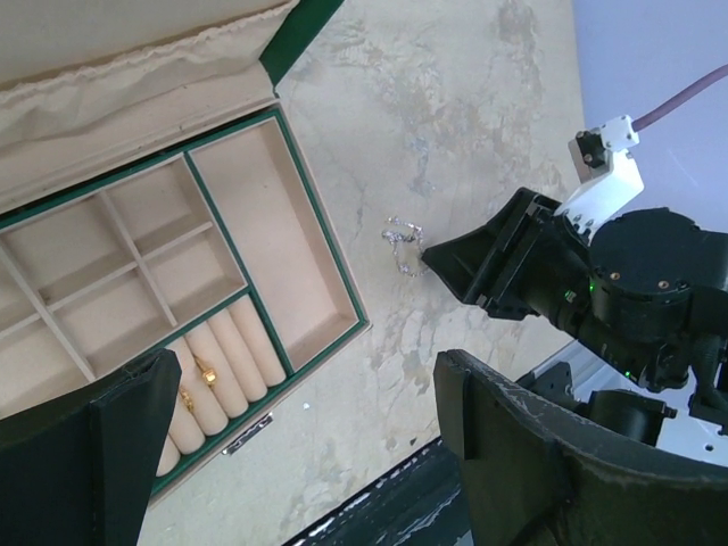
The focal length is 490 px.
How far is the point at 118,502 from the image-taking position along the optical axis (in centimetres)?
10.3

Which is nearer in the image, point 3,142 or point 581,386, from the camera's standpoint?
point 3,142

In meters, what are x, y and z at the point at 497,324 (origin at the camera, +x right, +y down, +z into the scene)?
(0.149, 0.058, 0.558)

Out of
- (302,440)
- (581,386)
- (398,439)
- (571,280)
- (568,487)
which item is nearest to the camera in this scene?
(568,487)

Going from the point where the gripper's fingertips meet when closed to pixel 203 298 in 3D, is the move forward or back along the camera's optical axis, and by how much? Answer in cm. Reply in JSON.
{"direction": "forward", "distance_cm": 12.5}

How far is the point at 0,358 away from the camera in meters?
0.215

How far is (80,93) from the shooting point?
0.619 feet

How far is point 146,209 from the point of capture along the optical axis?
0.261 meters

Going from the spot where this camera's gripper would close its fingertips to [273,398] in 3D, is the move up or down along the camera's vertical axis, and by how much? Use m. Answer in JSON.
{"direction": "down", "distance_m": 0.051}

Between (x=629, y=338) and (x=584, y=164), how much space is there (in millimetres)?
134

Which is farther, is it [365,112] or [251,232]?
[365,112]

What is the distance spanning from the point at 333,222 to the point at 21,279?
23.3 centimetres

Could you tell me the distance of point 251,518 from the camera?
35.4cm

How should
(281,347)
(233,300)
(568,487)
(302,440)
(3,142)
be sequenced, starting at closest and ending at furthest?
(568,487)
(3,142)
(233,300)
(281,347)
(302,440)

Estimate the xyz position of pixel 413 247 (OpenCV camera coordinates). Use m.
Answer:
(0.045, -0.024, 0.463)

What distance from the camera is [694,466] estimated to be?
0.222 feet

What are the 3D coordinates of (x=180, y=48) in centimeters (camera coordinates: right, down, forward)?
(-8.0, -9.8, 20.9)

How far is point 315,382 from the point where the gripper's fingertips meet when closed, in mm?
253

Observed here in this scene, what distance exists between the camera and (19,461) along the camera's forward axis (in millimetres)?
69

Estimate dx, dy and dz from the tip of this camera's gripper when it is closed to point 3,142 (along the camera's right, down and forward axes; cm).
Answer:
(-12.9, -7.9, 4.0)

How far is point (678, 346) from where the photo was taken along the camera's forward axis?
290 millimetres

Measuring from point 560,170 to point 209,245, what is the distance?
0.515 metres

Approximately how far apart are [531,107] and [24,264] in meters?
0.557

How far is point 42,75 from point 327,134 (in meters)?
0.240

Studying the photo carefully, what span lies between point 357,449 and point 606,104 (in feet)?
1.970

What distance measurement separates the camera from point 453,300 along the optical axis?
505 mm
